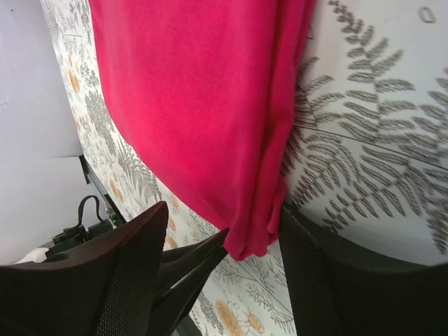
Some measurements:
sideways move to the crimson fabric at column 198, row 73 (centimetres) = left 1
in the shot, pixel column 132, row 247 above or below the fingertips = below
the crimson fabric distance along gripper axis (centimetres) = 4
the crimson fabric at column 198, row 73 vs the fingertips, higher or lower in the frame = higher
